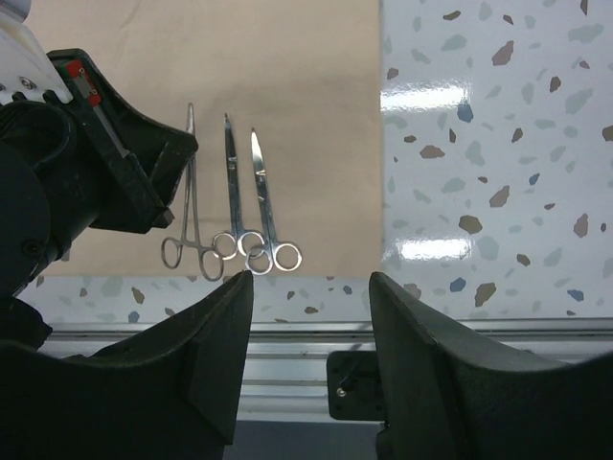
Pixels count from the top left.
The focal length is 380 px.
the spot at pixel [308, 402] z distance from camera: 0.39 meters
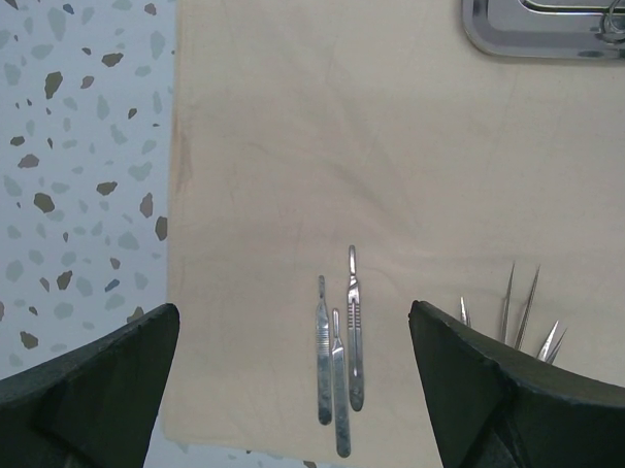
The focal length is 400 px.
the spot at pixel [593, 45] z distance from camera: 0.28 meters
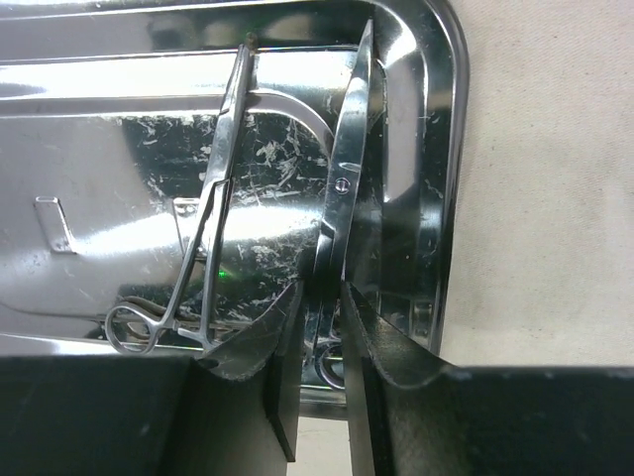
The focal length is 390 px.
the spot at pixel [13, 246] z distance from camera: 0.16 meters
